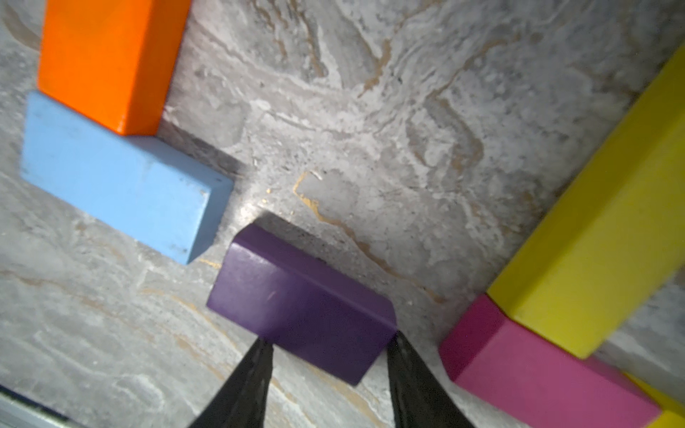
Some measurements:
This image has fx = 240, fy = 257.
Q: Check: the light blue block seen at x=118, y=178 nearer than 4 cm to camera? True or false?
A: false
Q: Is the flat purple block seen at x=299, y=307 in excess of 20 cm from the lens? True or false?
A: false
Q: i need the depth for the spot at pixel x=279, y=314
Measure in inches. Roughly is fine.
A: 3 in
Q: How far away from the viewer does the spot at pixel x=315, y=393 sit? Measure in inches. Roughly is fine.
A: 4 in
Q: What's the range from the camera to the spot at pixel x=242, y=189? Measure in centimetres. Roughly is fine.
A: 9 cm
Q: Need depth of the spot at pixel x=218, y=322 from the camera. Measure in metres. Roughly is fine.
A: 0.10 m
